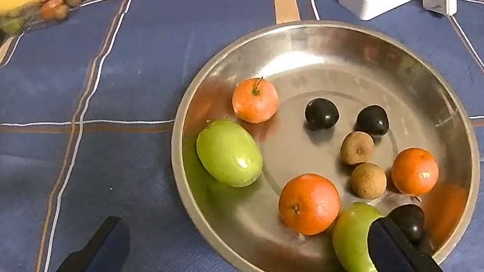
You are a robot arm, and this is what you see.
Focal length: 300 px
(1) With y measured upward from the image's bottom edge, is the y of the orange at x=309, y=202 less than the y of the green fruit at x=227, y=149?
Solution: Yes.
(2) Which direction should a lid resting on the brown fruit at x=359, y=145 be shifted in the image to cover the green fruit at x=227, y=149 instead, right or left?
Solution: Left.
(3) Would the part of the steel bowl at x=347, y=65 be in the half of this photo touching the neighbouring image if the neighbour went on the right?
Solution: Yes.
